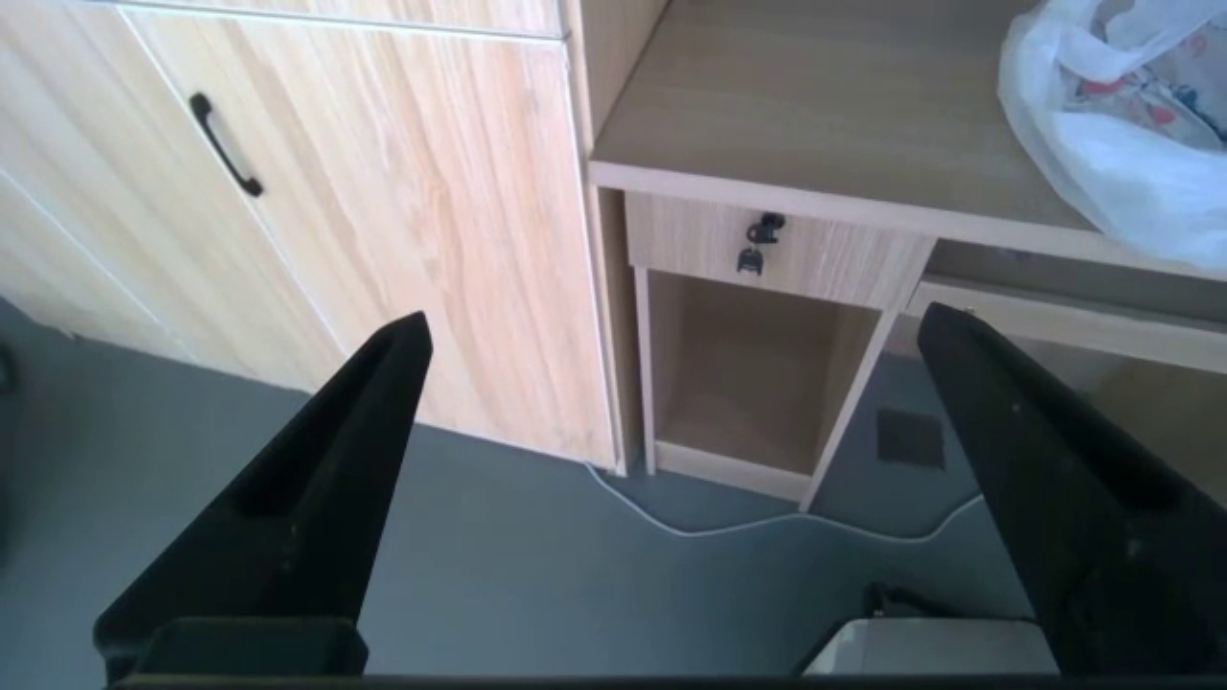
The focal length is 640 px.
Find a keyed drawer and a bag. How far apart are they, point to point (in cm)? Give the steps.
Keyed drawer: at (854, 265), depth ~ 61.9 cm
Bag: at (1114, 66), depth ~ 60.0 cm
Difference across the image ~ 30.5 cm
Depth difference = 61.9 - 60.0 = 1.9 cm
Total distance = sqrt(difference across the image**2 + depth difference**2) = sqrt(30.5**2 + 1.9**2) = 30.6 cm
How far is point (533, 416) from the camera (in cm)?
100.4
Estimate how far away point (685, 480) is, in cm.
116.4
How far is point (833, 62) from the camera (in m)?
0.673
